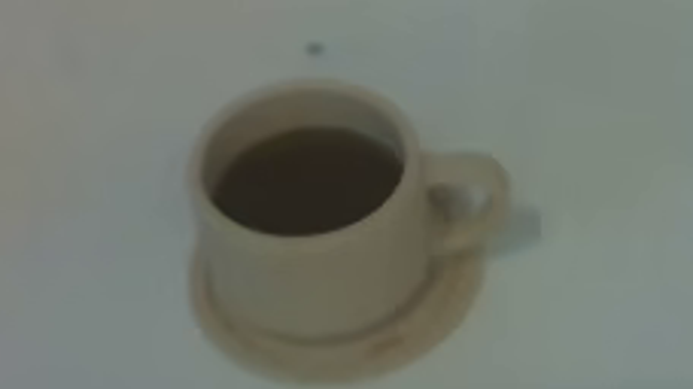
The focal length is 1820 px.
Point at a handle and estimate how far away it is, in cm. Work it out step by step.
Location: (463, 174)
Edge pixels: (465, 152), (476, 248)
Span in the image = sqrt((476 - 465)**2 + (248 - 152)**2) = 97 px
True span ~ 2.5 cm
Distance from the camera = focal length * true span / span in the image = 1820 * 2.5 / 97 = 46.9 cm
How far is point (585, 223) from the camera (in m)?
0.49
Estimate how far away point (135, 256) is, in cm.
48.8
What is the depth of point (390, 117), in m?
0.45
